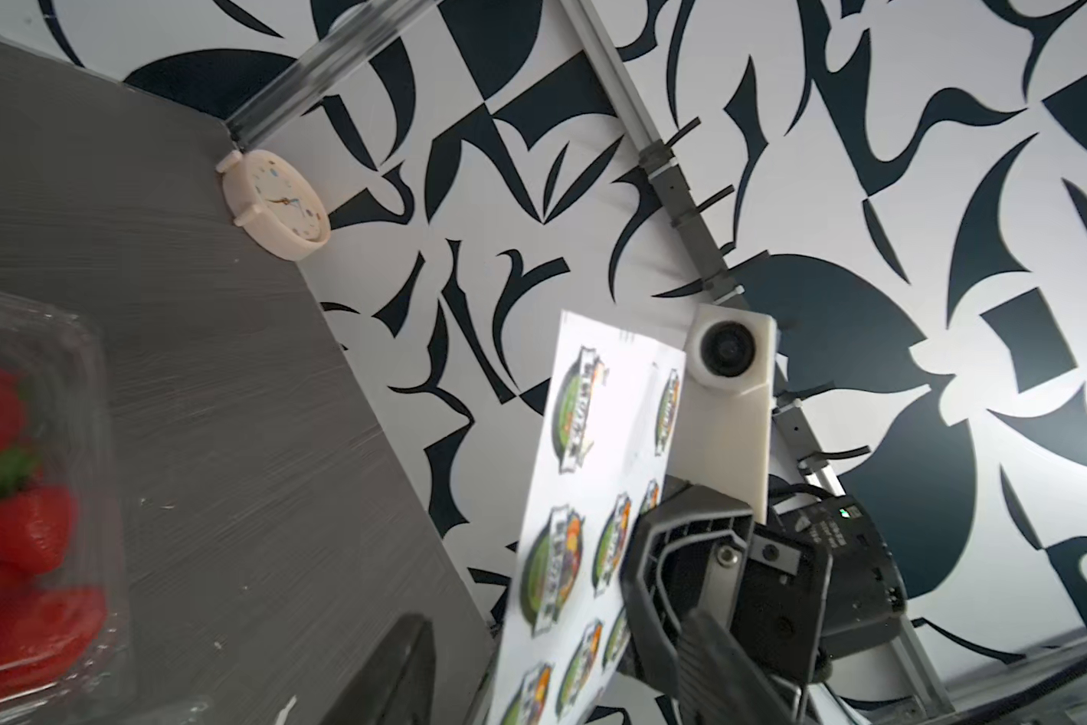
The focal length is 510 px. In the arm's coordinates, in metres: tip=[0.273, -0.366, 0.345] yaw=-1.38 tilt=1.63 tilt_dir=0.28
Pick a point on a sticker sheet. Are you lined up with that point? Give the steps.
Sticker sheet: at (617, 374)
Where the gripper would land, going straight down: (541, 645)
Offset right in the picture ~ -0.025 m (measured parallel to the ground, though from here the point appears right of the landing spot)
Offset up in the picture ~ 0.026 m
Picture right, in the arm's axes = (cos(yaw), sin(yaw)) = (cos(-1.38), sin(-1.38)) = (0.190, -0.982)
Picture up, in the arm's axes = (-sin(yaw), cos(yaw)) = (0.982, 0.190)
Move = offset right * picture right + offset up * picture up = -0.025 * (0.190, -0.982) + 0.026 * (0.982, 0.190) = (0.021, 0.029) m
New position = tip + move = (0.273, -0.366) + (0.021, 0.029) = (0.294, -0.337) m
Length of the move = sqrt(0.021**2 + 0.029**2) = 0.036 m
Lined up (within 0.02 m)? 0.036 >= 0.02, so no
